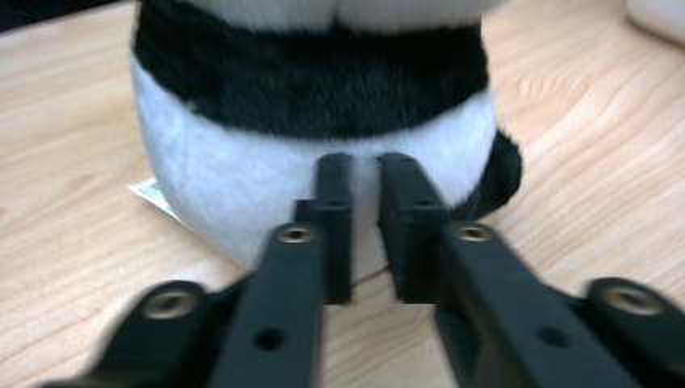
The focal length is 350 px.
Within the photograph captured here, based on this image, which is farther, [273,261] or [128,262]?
[128,262]

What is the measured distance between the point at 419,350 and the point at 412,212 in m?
0.092

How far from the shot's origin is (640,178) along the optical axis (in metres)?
0.191

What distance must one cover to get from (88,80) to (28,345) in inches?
8.41

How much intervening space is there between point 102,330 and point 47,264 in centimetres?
5.6

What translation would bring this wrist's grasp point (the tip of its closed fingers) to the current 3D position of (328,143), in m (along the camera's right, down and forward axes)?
(-0.009, -0.012, 0.010)

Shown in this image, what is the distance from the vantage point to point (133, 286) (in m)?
0.173

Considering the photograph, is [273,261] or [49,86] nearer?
[273,261]

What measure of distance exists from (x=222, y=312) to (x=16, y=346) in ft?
0.530

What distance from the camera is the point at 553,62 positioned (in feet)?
0.853

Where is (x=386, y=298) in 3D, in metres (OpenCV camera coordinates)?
(0.020, 0.048, 0.162)

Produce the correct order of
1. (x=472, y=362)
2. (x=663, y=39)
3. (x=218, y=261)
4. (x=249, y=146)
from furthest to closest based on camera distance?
(x=663, y=39), (x=218, y=261), (x=249, y=146), (x=472, y=362)

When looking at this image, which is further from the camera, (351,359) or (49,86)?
(49,86)

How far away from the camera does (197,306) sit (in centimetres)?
6.1

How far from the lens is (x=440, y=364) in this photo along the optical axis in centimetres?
14.3

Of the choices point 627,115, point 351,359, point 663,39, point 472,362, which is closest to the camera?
point 472,362

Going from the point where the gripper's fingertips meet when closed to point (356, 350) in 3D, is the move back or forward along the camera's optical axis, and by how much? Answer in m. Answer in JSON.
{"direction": "forward", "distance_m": 0.042}

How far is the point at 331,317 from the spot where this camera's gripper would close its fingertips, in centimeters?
7.9

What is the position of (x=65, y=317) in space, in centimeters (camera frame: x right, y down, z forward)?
(-13.2, 5.9, 16.5)

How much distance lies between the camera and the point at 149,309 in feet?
0.199

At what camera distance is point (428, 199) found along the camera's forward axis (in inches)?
3.34

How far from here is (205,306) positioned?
0.203 feet

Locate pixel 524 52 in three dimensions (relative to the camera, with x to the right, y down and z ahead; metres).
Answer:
(0.140, -0.110, 0.270)

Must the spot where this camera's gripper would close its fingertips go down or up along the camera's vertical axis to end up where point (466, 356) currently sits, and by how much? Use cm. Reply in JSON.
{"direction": "down", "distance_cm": 3.7}

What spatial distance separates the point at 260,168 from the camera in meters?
0.120

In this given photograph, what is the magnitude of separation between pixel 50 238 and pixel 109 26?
24.3 cm

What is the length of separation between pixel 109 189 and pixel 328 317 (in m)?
0.157
